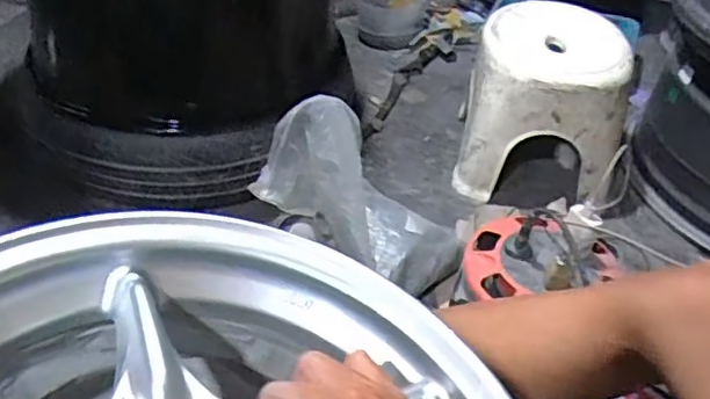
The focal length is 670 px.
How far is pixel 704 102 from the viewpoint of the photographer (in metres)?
0.93

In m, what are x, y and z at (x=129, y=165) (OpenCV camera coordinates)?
(-0.309, -0.047, 0.912)

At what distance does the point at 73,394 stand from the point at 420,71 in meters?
0.94

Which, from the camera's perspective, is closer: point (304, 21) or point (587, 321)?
point (587, 321)

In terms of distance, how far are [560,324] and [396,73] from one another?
78.5 centimetres

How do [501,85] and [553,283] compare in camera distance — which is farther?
[501,85]

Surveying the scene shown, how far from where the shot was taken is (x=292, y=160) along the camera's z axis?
2.665ft

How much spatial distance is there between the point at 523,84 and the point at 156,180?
527 millimetres

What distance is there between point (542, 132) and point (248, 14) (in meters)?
0.44

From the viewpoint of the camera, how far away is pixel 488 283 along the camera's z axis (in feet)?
2.74

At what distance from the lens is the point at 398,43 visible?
4.379ft

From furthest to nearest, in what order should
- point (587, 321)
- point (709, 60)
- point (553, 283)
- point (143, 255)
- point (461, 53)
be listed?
point (461, 53)
point (709, 60)
point (553, 283)
point (587, 321)
point (143, 255)

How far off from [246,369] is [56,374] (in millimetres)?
138

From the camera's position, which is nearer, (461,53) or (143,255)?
(143,255)

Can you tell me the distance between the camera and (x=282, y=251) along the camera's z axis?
0.45 m

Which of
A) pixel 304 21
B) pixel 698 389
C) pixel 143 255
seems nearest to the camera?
pixel 143 255

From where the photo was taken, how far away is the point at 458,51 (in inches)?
52.94

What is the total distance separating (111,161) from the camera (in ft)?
3.00

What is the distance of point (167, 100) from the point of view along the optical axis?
93.8 cm

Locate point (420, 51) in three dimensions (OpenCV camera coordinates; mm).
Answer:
(129, -292, 1313)

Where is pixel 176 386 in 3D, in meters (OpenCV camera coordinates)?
(-0.099, 0.104, 0.371)

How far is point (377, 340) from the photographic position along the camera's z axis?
44.8 cm

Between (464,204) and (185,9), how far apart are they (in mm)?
500
